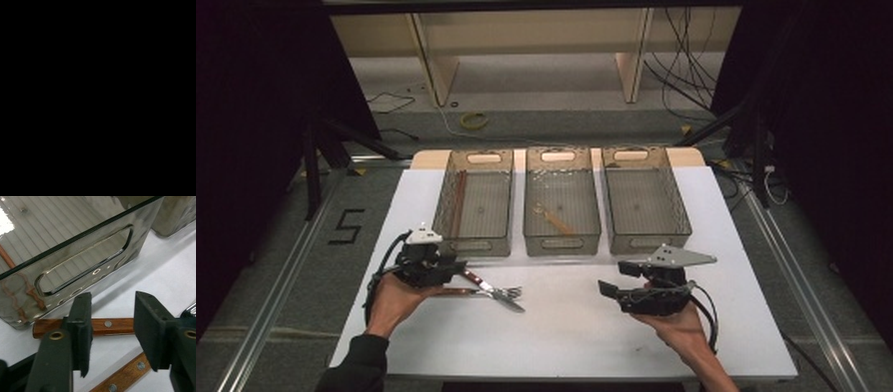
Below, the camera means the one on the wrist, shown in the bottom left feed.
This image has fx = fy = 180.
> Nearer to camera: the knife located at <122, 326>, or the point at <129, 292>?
the knife located at <122, 326>
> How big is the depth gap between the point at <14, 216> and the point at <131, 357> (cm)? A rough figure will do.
6 cm
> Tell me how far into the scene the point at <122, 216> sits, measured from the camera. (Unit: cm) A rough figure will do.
11 cm
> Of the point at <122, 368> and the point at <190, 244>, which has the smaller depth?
the point at <122, 368>
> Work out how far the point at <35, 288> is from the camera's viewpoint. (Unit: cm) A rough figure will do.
12 cm
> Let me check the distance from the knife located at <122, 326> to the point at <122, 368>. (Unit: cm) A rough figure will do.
3 cm
